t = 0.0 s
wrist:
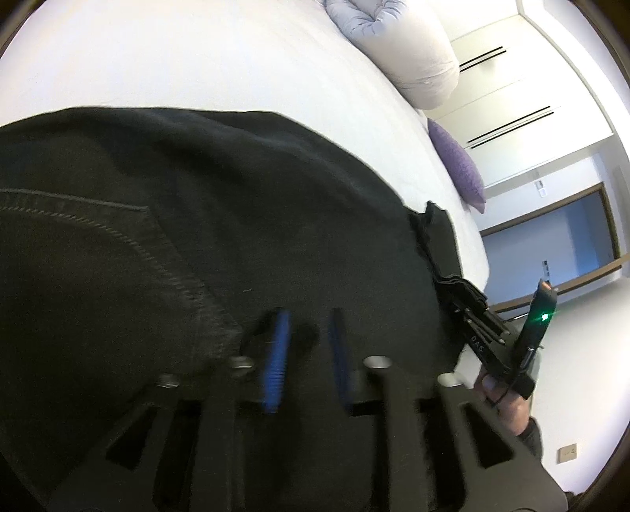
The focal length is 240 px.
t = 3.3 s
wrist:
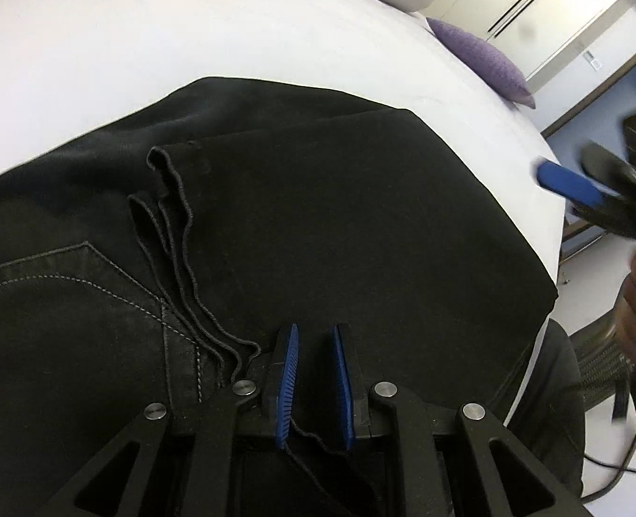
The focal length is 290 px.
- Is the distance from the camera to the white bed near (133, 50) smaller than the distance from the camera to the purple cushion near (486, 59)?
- Yep.
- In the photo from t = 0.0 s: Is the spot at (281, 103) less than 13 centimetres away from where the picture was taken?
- Nope.
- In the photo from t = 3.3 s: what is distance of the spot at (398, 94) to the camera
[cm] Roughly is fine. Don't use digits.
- Thirty-six centimetres.
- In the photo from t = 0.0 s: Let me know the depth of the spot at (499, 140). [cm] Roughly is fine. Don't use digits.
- One hundred forty-eight centimetres.
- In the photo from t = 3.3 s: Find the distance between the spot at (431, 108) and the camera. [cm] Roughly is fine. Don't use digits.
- Forty centimetres.
